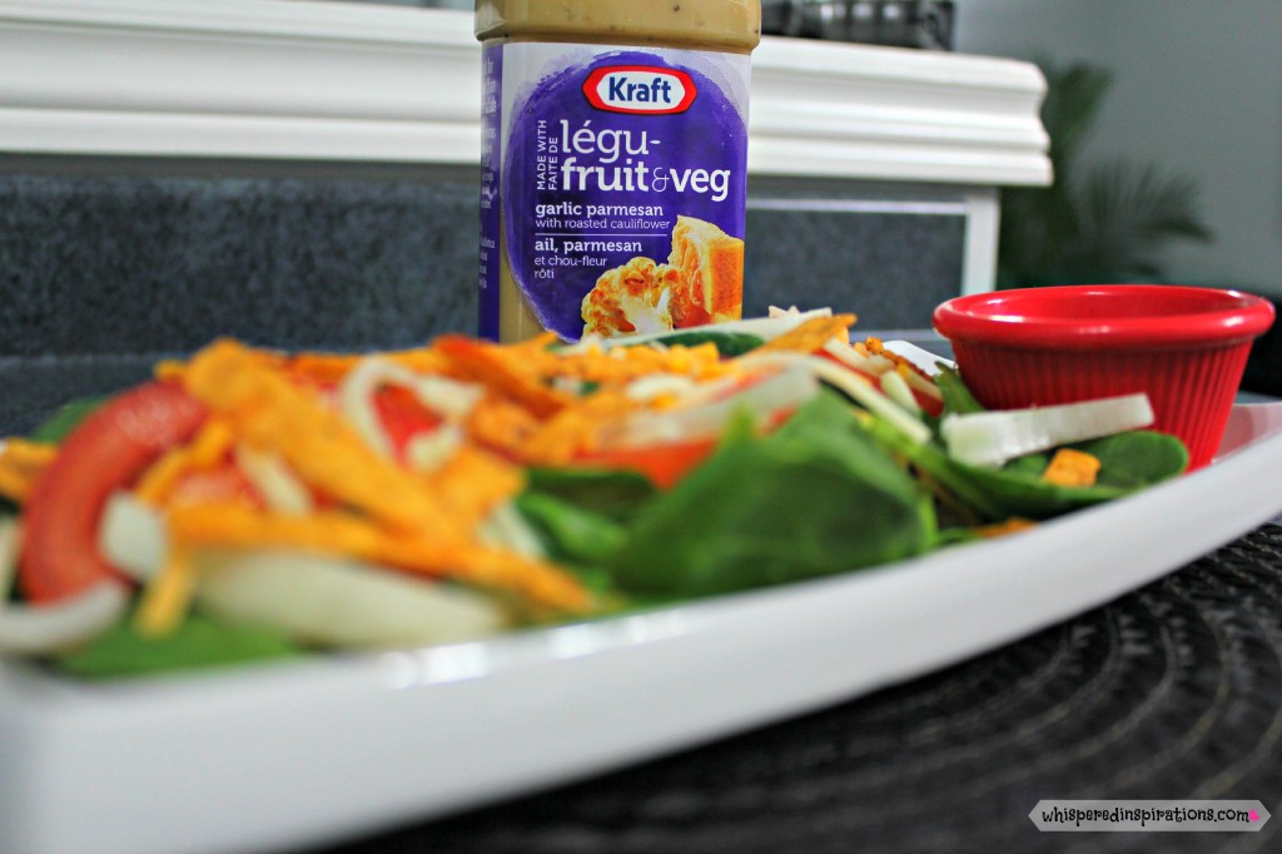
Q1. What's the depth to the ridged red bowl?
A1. 0.361 meters

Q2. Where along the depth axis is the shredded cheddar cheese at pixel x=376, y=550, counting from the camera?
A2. 0.244 meters

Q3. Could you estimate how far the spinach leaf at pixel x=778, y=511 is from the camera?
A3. 0.265 meters

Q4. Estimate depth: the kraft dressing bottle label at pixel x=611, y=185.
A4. 0.432 meters

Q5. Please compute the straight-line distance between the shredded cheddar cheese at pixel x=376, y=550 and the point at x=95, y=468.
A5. 0.046 meters

